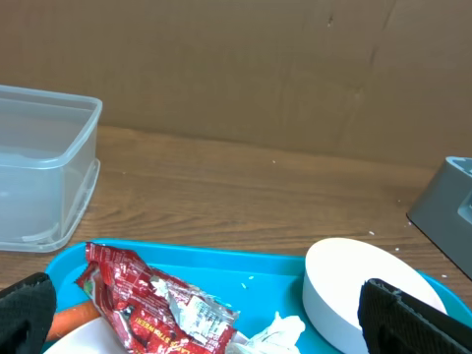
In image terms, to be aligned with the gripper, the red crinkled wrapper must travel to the right.
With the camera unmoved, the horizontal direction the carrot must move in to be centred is right.
